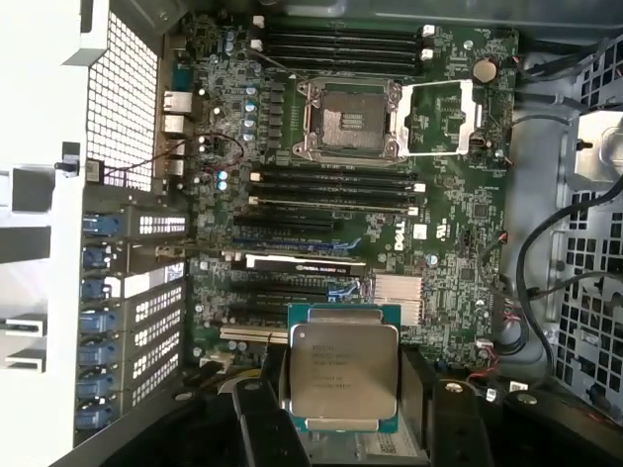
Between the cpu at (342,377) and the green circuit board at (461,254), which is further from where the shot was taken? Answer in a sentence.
Comparing the cpu at (342,377) and the green circuit board at (461,254), the more distant object is the green circuit board.

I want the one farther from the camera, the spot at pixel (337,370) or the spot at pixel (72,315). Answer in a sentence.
Ranking the spot at pixel (337,370) and the spot at pixel (72,315) by depth, the farther comes out as the spot at pixel (72,315).

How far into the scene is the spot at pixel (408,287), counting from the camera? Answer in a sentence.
From the lens, the spot at pixel (408,287) is about 35.1 cm away.

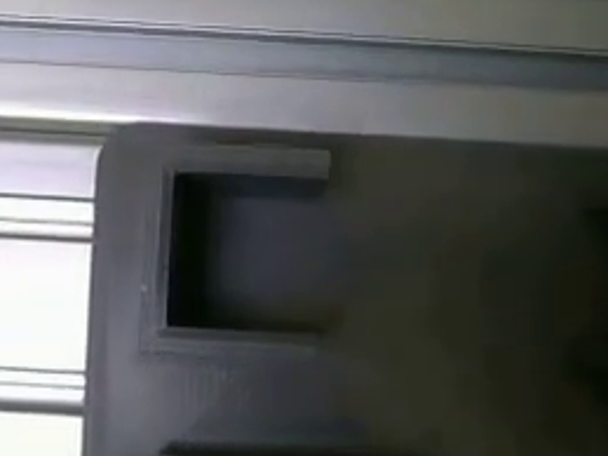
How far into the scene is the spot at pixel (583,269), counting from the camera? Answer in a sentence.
From the lens, the spot at pixel (583,269) is about 21.2 cm away.

